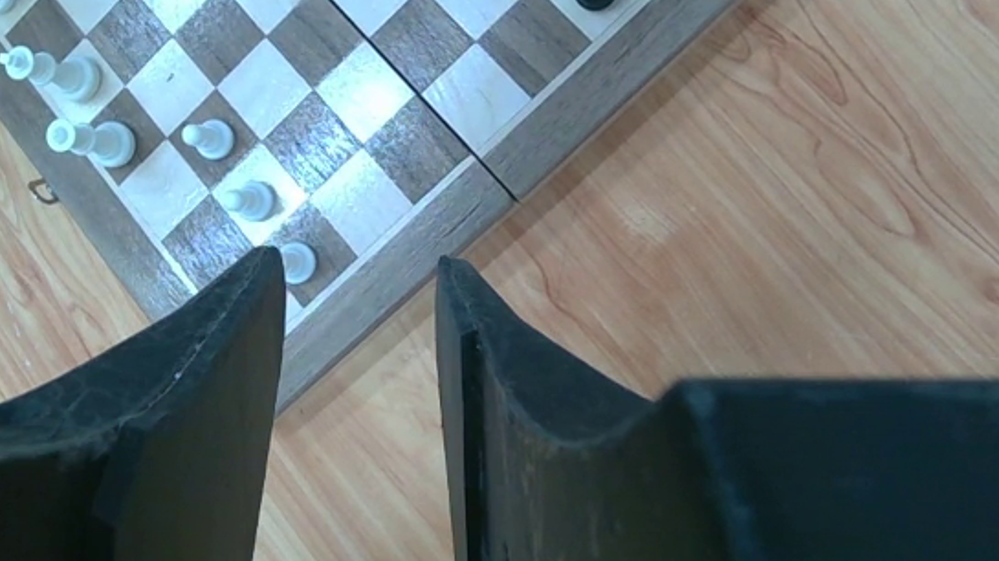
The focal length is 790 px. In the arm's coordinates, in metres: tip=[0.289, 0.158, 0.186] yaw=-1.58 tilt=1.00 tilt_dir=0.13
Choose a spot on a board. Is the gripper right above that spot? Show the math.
Board: pixel (393, 52)
Going straight down, the gripper lands at: (470, 266)
Gap right in the picture ≈ -0.025 m
Gap up in the picture ≈ 0.083 m
Picture right, in the arm's axes = (cos(yaw), sin(yaw)) = (cos(-1.58), sin(-1.58)) = (-0.009, -1.000)
Picture up, in the arm's axes = (-sin(yaw), cos(yaw)) = (1.000, -0.009)
Move = gap right × picture right + gap up × picture up = -0.025 × (-0.009, -1.000) + 0.083 × (1.000, -0.009) = (0.083, 0.024) m
Goal = tip + move = (0.289, 0.158) + (0.083, 0.024) = (0.372, 0.182) m
Length of the move = √(0.083² + 0.024²) = 0.086 m
Lined up (within 0.02 m)? 0.086 ≥ 0.02, so no
